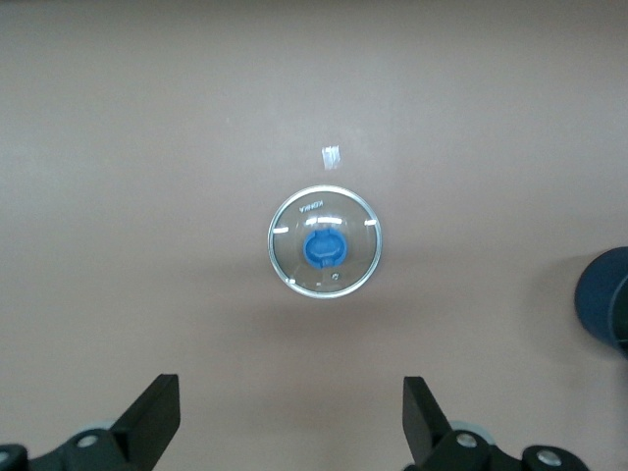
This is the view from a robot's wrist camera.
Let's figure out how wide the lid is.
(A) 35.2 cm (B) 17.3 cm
B
